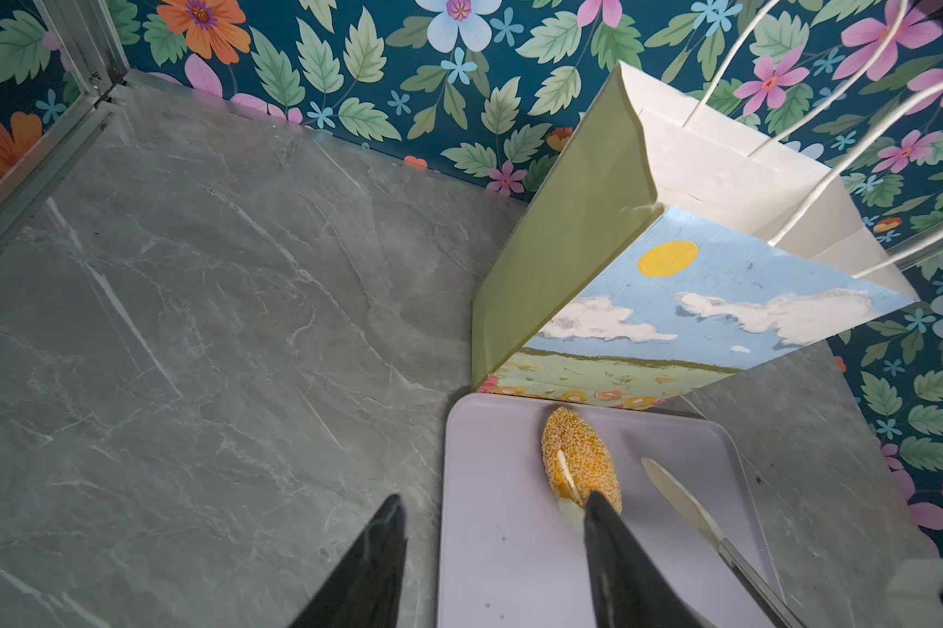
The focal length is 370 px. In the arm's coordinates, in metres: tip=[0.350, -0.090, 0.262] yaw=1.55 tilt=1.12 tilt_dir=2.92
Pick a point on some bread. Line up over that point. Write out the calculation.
Bread: pixel (580, 460)
Spot straight below the gripper: (369, 561)
Error right in the picture ~ 0.162 m
Error up in the picture ~ 0.069 m
Picture right, in the arm's axes = (cos(yaw), sin(yaw)) = (cos(1.55), sin(1.55)) = (0.021, 1.000)
Picture up, in the arm's axes = (-sin(yaw), cos(yaw)) = (-1.000, 0.021)
Move = error right * picture right + error up * picture up = 0.162 * (0.021, 1.000) + 0.069 * (-1.000, 0.021) = (-0.066, 0.163) m
Target = tip + move = (0.350, -0.090) + (-0.066, 0.163) = (0.284, 0.073) m
Distance to move = sqrt((-0.066)**2 + 0.163**2) = 0.176 m
Already lined up (within 0.02 m)? 0.176 >= 0.02, so no
